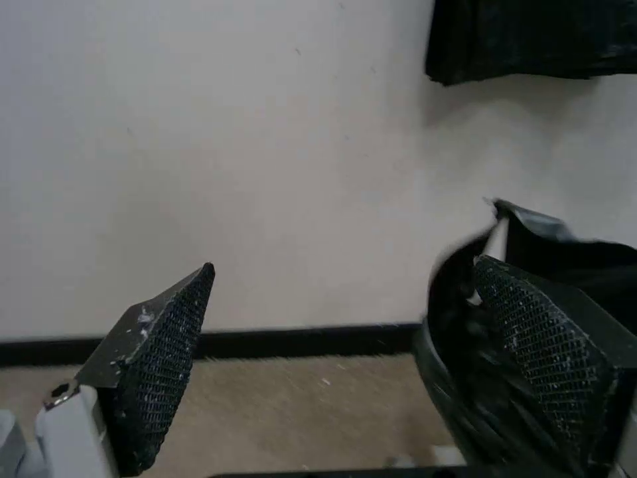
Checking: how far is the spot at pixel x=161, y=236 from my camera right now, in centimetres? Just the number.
50.9
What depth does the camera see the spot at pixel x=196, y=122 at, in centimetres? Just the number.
44.4
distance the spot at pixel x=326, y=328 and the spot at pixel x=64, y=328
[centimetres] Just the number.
48.8
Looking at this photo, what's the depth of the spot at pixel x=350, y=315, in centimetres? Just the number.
57.5
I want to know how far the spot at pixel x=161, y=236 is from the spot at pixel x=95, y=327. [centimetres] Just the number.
22.3
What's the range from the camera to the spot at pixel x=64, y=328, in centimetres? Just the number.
59.3
